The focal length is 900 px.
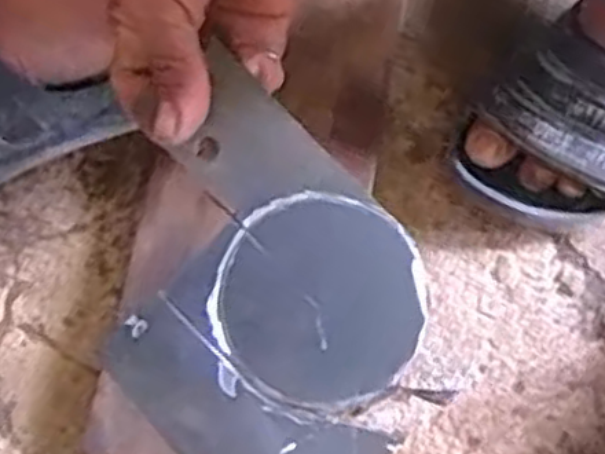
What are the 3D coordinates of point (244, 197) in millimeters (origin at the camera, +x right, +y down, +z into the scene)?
(-24, -12, 379)

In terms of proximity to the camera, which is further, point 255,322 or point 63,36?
point 63,36

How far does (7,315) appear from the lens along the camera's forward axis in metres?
0.575

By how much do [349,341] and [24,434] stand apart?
10.75 inches

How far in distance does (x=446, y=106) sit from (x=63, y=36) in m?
0.239

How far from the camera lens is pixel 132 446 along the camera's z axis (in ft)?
1.739

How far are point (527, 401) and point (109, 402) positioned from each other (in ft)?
0.807

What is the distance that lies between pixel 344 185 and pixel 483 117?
0.198 meters

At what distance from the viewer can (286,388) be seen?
0.363 m

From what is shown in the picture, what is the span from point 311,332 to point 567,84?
0.772 ft

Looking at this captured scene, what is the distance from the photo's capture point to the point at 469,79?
587mm

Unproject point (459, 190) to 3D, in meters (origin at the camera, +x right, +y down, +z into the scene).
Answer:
(0.101, -0.023, 0.566)

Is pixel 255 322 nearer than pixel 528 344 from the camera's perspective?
Yes

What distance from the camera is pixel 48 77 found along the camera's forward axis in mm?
527

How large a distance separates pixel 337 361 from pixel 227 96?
0.120 meters

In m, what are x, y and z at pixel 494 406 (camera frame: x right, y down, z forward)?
(0.115, 0.107, 0.533)

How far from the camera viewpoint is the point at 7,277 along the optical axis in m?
0.582

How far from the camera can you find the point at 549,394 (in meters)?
0.530

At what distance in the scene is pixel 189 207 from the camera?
0.569 metres

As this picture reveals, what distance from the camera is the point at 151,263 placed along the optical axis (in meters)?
0.561
